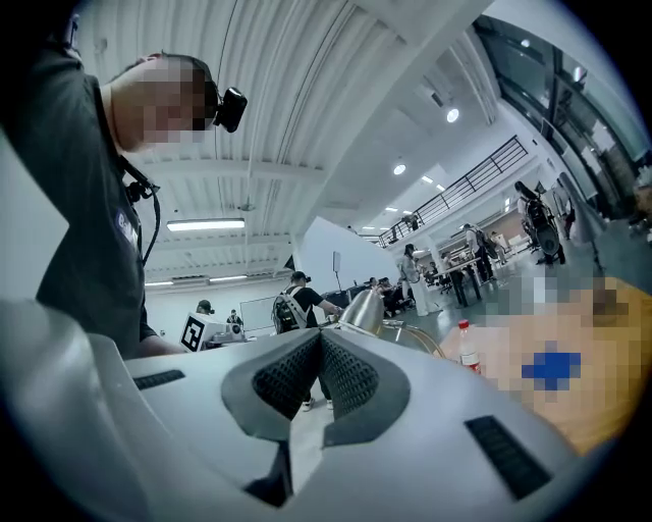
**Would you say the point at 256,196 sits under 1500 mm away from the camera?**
no

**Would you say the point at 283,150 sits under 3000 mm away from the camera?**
yes

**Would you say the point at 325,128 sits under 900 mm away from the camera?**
no

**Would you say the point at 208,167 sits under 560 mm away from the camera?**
no

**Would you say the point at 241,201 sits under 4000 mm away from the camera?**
yes

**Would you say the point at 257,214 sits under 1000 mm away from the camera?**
no

